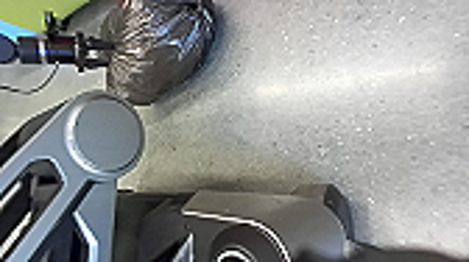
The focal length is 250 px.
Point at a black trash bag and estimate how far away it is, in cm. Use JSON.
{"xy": [160, 29], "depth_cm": 55.2}
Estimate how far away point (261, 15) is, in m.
0.604
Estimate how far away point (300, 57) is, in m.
0.538
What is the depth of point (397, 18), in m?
0.443
